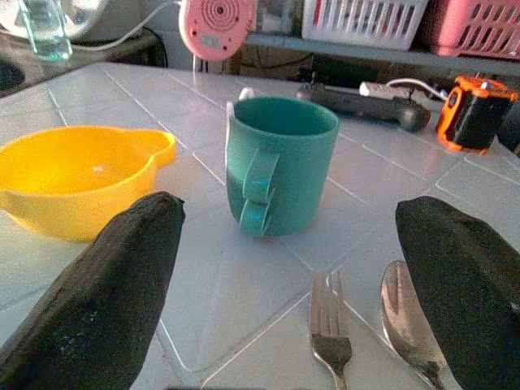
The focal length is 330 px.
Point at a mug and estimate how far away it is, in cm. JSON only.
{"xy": [281, 163], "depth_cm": 19.8}
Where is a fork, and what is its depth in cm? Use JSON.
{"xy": [329, 326], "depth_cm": 18.4}
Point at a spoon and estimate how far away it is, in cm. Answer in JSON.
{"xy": [406, 320], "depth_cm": 18.0}
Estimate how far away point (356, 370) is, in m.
0.165
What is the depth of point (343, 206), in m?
0.291
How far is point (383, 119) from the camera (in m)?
0.479
